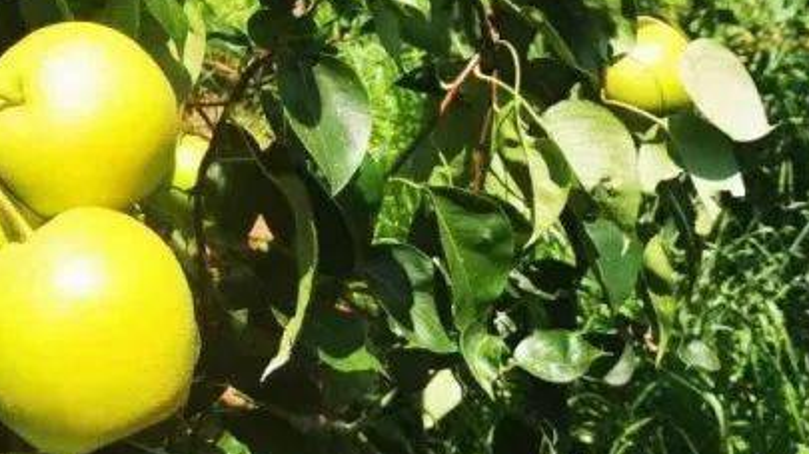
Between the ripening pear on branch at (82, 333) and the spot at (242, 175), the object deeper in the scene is the spot at (242, 175).
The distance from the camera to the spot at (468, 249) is 46.4 inches.
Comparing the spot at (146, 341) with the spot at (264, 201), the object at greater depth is the spot at (264, 201).
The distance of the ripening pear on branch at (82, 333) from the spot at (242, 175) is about 11.1 inches.
